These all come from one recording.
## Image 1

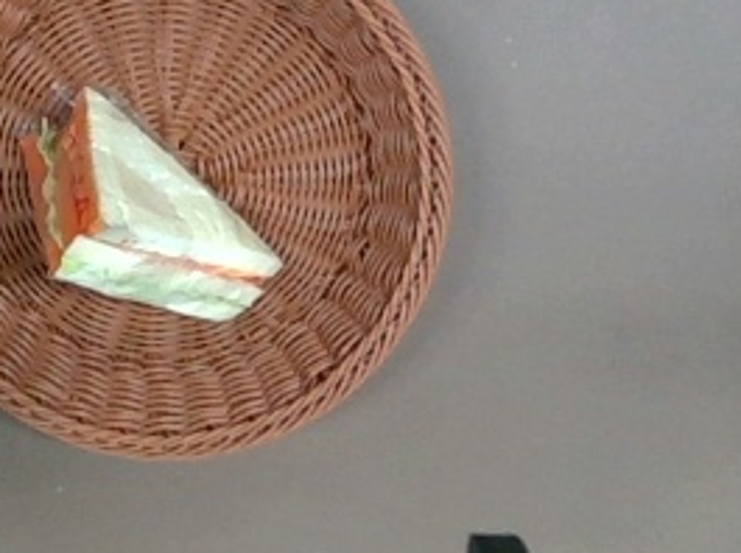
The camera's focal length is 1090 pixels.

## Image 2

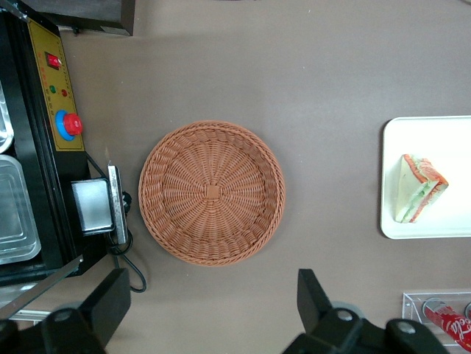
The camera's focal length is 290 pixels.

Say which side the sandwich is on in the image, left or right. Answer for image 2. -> right
